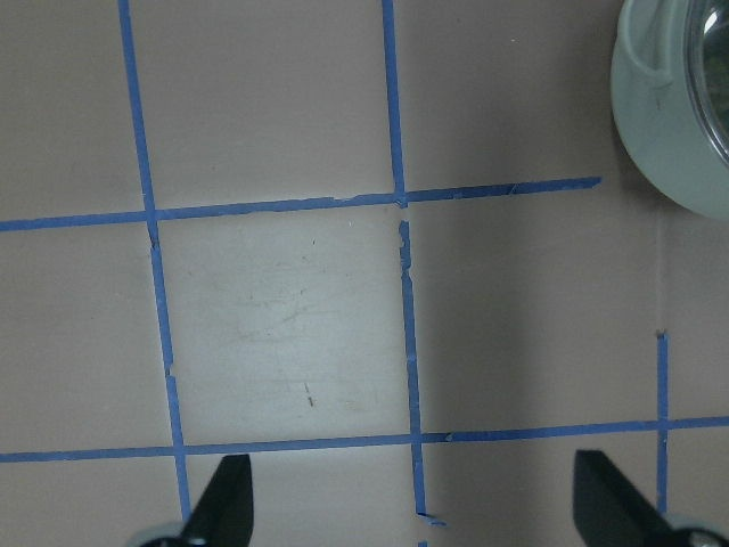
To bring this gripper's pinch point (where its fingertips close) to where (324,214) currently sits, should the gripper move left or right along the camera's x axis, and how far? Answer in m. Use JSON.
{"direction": "left", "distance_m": 0.055}

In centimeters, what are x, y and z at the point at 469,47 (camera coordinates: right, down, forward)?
(9.0, -20.1, 47.1)

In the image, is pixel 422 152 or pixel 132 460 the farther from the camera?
pixel 132 460

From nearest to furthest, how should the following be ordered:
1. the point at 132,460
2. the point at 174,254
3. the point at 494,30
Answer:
the point at 494,30 → the point at 174,254 → the point at 132,460

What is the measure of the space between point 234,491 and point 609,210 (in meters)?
0.45

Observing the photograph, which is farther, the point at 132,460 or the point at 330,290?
the point at 132,460

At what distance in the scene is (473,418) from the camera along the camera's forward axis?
52.2 cm

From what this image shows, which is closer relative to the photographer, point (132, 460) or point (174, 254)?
point (174, 254)

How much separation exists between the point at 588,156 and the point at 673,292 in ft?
0.50

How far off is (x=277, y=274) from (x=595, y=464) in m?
0.41

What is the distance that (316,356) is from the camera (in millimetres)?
519

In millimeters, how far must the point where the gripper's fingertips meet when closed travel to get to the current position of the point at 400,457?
392

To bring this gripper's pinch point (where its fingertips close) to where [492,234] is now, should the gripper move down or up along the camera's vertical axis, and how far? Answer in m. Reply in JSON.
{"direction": "up", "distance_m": 0.094}

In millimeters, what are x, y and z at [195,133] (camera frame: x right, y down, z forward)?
(-163, -129, 491)

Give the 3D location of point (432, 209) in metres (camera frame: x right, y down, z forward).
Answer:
(0.059, -0.059, 0.494)

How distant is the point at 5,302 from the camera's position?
0.52 metres

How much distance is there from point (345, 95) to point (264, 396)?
301mm

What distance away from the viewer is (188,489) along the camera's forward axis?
0.55m

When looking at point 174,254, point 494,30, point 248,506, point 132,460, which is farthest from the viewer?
point 132,460

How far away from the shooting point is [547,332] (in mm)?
506

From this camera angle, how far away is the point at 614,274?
495mm

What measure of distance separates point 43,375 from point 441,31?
1.677ft

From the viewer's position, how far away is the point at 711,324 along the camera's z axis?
0.50m

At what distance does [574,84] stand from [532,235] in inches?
5.47

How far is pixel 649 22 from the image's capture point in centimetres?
36.5

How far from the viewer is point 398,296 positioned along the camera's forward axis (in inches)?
19.96

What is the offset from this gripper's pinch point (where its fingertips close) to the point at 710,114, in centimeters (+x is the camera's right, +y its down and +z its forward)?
(20.9, -16.1, 18.0)
